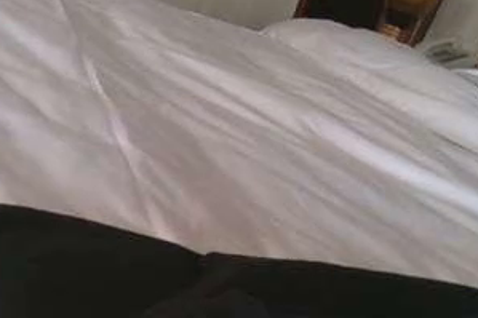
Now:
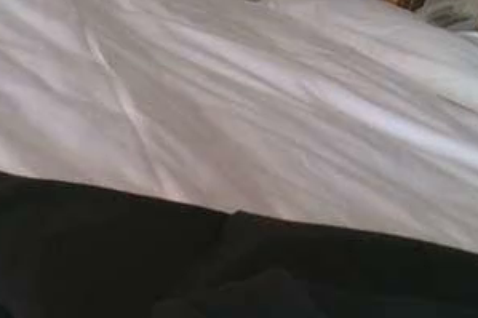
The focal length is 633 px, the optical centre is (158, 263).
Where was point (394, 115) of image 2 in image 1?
[389, 154]
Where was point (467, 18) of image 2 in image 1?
[466, 55]
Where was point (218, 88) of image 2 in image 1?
[214, 120]
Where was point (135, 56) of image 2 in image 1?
[132, 85]
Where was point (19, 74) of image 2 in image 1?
[14, 100]
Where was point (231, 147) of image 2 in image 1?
[224, 183]
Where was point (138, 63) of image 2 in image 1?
[135, 91]
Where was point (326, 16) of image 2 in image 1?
[327, 49]
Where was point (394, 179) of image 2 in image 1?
[387, 220]
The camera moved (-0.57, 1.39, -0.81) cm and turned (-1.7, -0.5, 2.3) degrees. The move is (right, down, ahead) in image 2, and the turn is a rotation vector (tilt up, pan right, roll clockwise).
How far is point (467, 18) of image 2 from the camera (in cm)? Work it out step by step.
Same point in image 1: (466, 55)
Lens distortion: small
With the camera's turn undone = (466, 55) rotated by (1.7, 0.5, -2.3) degrees = (467, 20)
Disparity in y = 20 − 18 = 2 px, too small to triangulate
Estimated depth ≈ 224.0 cm
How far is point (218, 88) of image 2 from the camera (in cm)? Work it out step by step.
Same point in image 1: (214, 120)
Lens distortion: small
With the camera's turn undone = (214, 120) rotated by (1.7, 0.5, -2.3) degrees = (214, 98)
Disparity in y = 98 − 88 = 10 px
Pixels from centre = 98 − 263 = -165 px
Depth = (focal length × move down − pixels from centre × move ahead) / disparity = (633 × 1.39 − (-165) × (-0.81)) / 10 = (879.87 − 133.65) / 10 = 746.22 / 10 = 74.6 cm
